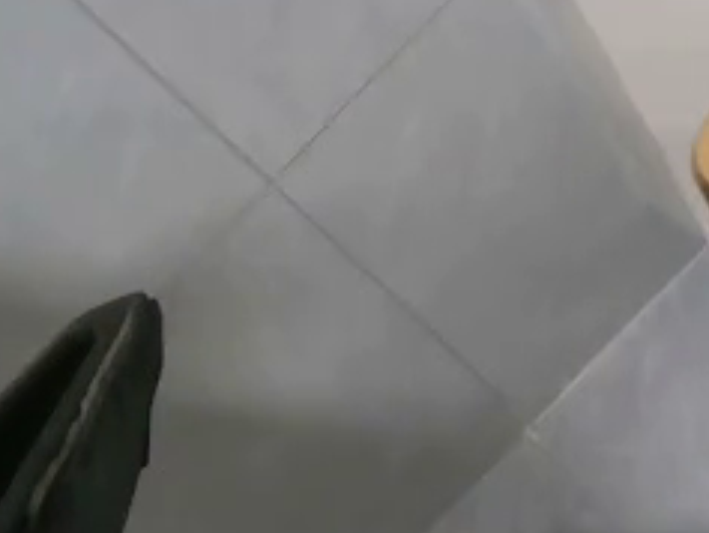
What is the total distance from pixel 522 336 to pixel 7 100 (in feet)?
1.31

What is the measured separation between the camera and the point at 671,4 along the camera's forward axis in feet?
1.53

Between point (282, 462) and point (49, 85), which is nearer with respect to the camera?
point (49, 85)

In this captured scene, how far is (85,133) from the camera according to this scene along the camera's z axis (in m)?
0.56

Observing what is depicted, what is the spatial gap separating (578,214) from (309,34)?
0.25 m

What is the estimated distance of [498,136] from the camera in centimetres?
64.2

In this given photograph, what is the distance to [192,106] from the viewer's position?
0.57 metres

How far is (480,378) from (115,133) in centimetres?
34.2

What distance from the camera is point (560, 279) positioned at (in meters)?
0.73

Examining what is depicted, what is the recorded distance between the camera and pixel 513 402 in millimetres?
788

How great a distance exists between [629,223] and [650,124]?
0.341ft

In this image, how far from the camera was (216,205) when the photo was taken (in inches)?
23.81

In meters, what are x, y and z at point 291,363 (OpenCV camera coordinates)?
(-0.042, 0.069, 0.690)

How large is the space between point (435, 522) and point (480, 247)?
283 mm

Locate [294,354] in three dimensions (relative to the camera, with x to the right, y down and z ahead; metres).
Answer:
(-0.039, 0.062, 0.685)

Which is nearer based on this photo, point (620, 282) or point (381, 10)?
point (381, 10)

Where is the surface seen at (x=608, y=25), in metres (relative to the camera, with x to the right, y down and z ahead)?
(0.148, -0.138, 0.563)

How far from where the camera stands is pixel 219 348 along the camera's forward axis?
0.66 metres

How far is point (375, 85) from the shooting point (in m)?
0.59

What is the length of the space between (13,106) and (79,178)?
52 mm

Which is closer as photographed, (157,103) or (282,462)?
(157,103)
